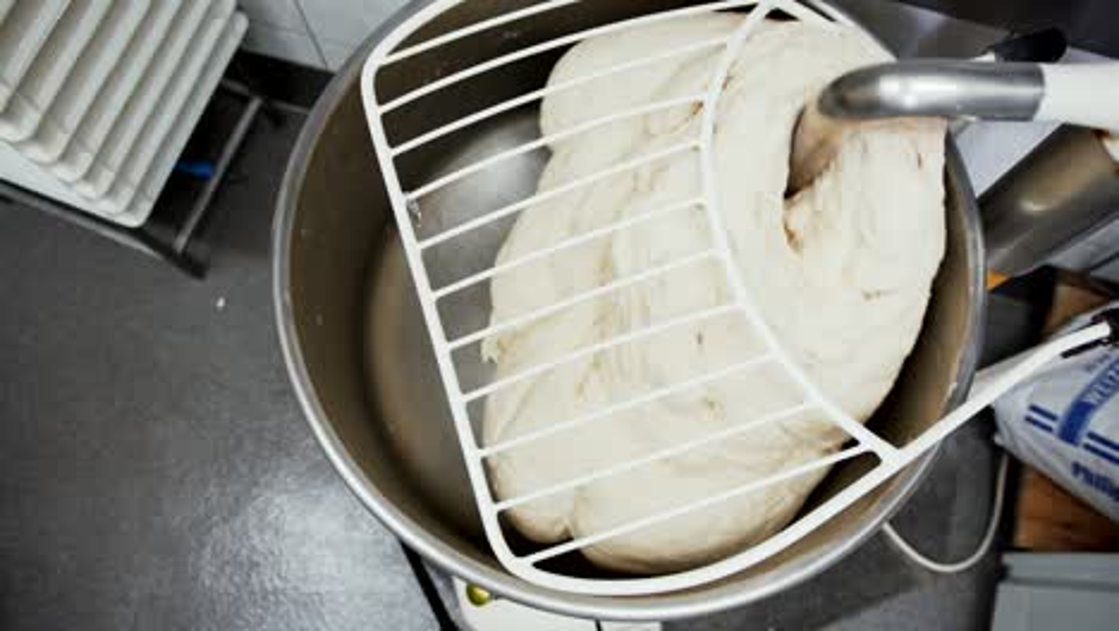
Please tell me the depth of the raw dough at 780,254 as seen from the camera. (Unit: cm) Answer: Depth: 79.2cm.
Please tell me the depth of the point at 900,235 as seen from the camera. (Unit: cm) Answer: Depth: 77.4cm.
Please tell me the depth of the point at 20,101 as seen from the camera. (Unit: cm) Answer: Depth: 104.1cm.
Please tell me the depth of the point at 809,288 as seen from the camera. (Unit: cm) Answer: Depth: 79.5cm.
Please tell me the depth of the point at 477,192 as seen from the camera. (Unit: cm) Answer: Depth: 113.9cm.
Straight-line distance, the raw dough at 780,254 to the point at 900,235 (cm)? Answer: 8.8cm
